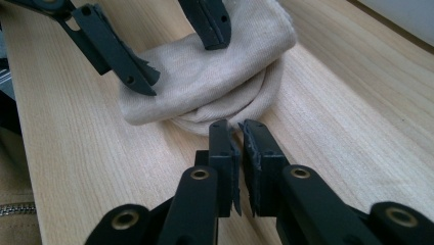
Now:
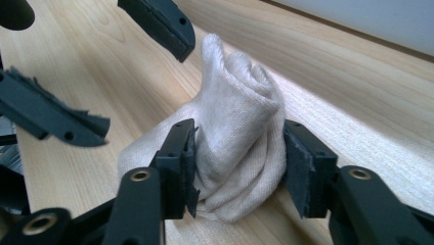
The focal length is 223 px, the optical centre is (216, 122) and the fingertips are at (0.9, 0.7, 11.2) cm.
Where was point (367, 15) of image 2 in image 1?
out of view
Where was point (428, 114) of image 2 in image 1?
[394, 82]
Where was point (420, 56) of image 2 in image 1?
[403, 35]
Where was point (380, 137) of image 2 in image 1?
[352, 93]
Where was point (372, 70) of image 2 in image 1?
[361, 39]
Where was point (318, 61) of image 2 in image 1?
[318, 23]
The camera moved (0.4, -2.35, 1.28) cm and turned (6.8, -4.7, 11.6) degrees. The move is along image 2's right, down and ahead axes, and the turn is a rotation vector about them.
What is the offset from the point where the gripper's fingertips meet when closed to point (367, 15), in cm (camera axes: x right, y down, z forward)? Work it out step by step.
In image 1: out of view, so can't triangulate
Depth ~ 11.1 cm
Right of the camera = (x - centre x) * depth / focal length = (367 - 216) * 11.1 / 223 = 7.5 cm
Down from the camera = (y - centre y) * depth / focal length = (15 - 122) * 11.1 / 223 = -5.3 cm
Offset = (right, down, depth) - fingertips = (7.5, -5.3, 11.1) - (0.9, 0.7, 11.2) = (6.6, -6.0, -0.1) cm
Between the fingers? no
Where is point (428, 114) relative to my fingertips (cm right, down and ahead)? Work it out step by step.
In image 1: (394, 82)
Lens distortion: small
Corrected for the turn = (394, 82) rotated by (-6.8, 4.7, -11.6) degrees = (411, 69)
Disparity in y = 69 - 114 = -45 px
Pixels from centre = 69 - 122 = -53 px
Depth = (focal length * move down - pixels from centre * move ahead) / disparity = (223 * (-2.35) - (-53) * 1.28) / (-45) = (-524.05 - (-67.84)) / (-45) = -456.21 / (-45) = 10.1 cm
Right of the camera = (x - centre x) * depth / focal length = (428 - 216) * 10.1 / 223 = 9.6 cm
Down from the camera = (y - centre y) * depth / focal length = (114 - 122) * 10.1 / 223 = -0.4 cm
Offset = (right, down, depth) - fingertips = (9.6, -0.4, 10.1) - (0.9, 0.7, 11.2) = (8.7, -1.1, -1.1) cm
Between the fingers? no
